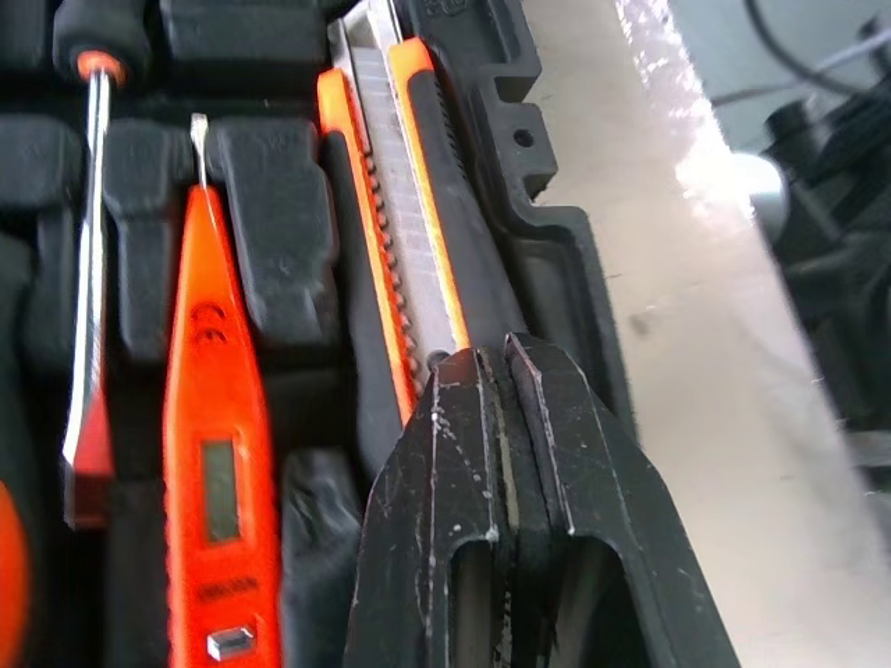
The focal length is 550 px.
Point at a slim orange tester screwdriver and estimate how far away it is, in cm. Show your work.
Position in the image: (217, 452)
Opposite edges: (166, 393), (262, 390)
Apparent size = sqrt((262 - 166)**2 + (393 - 390)**2) = 96 px
Real size ~ 1.6 cm
Distance from the camera = focal length * real size / apparent size = 550 * 1.6 / 96 = 9.2 cm
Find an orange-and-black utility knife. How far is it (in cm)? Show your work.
Position in the image: (422, 260)
Opposite edges: (342, 240), (485, 222)
Apparent size = sqrt((485 - 342)**2 + (240 - 222)**2) = 144 px
Real size ~ 3.0 cm
Distance from the camera = focal length * real size / apparent size = 550 * 3.0 / 144 = 11.5 cm
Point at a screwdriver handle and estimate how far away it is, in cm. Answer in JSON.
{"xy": [91, 28], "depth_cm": 11.2}
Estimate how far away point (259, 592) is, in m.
0.086
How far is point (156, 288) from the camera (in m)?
0.101
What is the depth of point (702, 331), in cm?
14.8
